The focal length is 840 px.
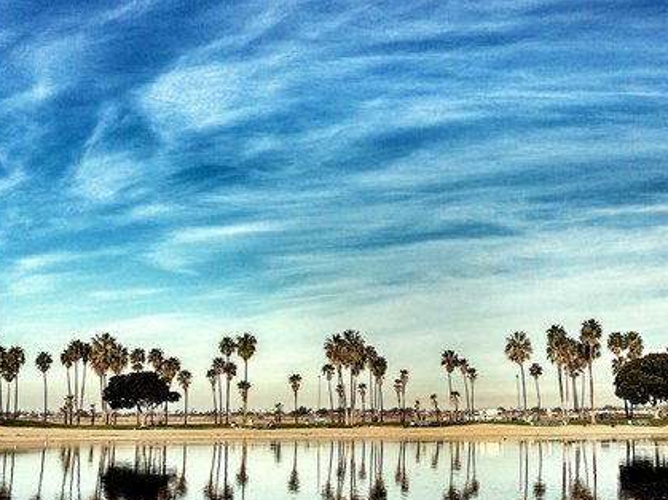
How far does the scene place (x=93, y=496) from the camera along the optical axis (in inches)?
2145

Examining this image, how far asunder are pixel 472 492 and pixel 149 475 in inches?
1154

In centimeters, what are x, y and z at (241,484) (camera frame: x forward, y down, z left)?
(6152, 1732, 674)

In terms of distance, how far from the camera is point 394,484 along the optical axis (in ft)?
195

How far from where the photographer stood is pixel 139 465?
80550 millimetres

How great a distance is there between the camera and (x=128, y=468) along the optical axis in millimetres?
76250

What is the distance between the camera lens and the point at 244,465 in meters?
79.6

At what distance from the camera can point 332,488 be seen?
191 feet

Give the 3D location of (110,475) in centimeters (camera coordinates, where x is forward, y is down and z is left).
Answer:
(6938, 1856, 1821)

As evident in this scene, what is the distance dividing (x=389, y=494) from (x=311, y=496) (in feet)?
16.4

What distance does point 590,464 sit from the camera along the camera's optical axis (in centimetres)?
7348

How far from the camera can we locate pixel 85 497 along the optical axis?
53662 millimetres

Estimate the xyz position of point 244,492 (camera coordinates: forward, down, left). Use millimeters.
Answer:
(56326, 16400, 5963)

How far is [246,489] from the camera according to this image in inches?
2290
